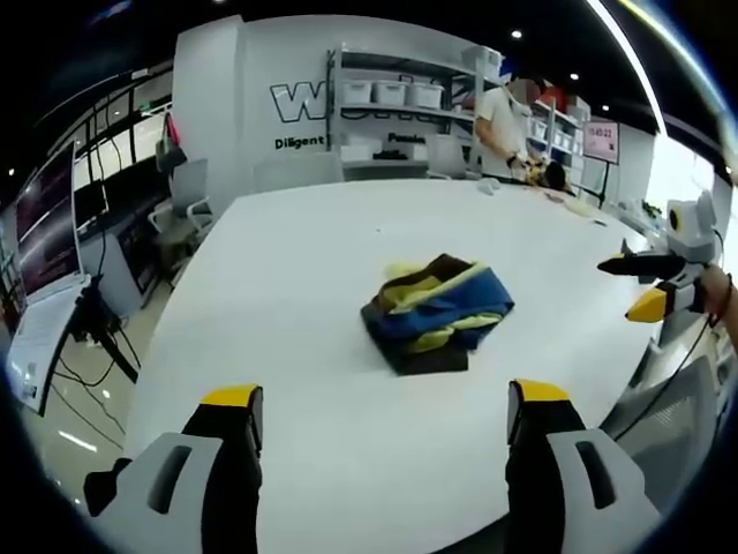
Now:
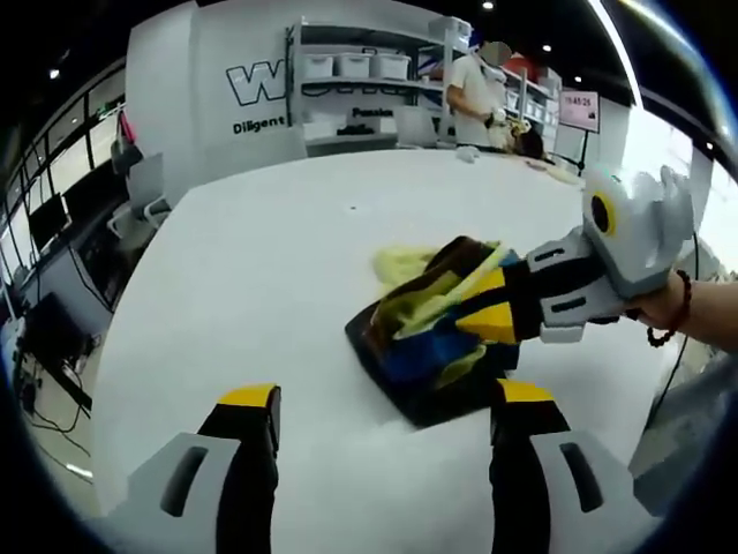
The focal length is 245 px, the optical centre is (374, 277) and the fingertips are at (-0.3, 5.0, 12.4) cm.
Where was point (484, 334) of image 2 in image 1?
[453, 320]
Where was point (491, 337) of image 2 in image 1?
[458, 323]
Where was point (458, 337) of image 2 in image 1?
[433, 319]
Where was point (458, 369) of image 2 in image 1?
[432, 340]
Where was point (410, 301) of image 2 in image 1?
[402, 291]
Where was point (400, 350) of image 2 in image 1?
[393, 320]
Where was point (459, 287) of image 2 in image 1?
[440, 287]
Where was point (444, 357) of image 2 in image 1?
[422, 329]
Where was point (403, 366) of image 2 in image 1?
[392, 328]
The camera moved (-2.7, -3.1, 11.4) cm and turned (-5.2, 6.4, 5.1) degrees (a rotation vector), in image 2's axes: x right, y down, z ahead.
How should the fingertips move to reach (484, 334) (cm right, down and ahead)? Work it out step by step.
Match in image 1: (453, 320)
Lens distortion: too large to triangulate
Depth ≈ 16.0 cm
Right of the camera ≈ 7.9 cm
Down from the camera ≈ 4.1 cm
Offset = (right, down, depth) − fingertips = (7.9, 4.1, 16.0) − (-0.3, 5.0, 12.4) = (8.2, -0.9, 3.6) cm
Between the fingers? no
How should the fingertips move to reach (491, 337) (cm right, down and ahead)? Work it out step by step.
Match in image 1: (458, 323)
Lens distortion: too large to triangulate
Depth ≈ 15.6 cm
Right of the camera ≈ 8.3 cm
Down from the camera ≈ 4.3 cm
Offset = (right, down, depth) − fingertips = (8.3, 4.3, 15.6) − (-0.3, 5.0, 12.4) = (8.6, -0.7, 3.2) cm
Between the fingers? no
